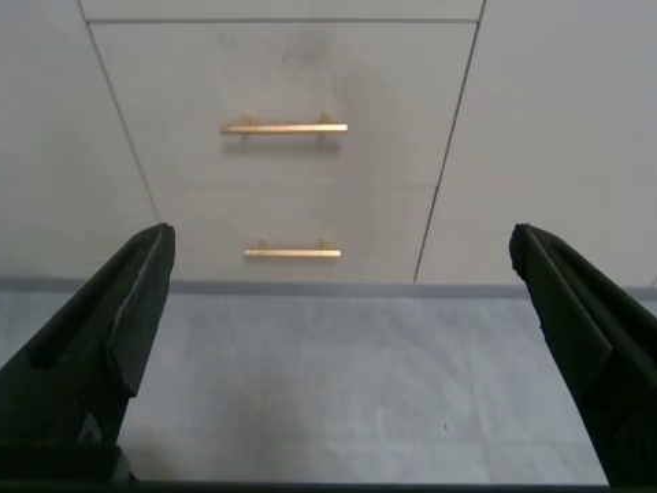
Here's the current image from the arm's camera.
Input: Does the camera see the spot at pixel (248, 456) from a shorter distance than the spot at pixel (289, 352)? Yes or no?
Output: Yes.
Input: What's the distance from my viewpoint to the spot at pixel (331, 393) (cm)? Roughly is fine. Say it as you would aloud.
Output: Eighty-one centimetres.
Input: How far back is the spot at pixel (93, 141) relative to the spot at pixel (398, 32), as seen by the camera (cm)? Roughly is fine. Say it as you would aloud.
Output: Twelve centimetres.
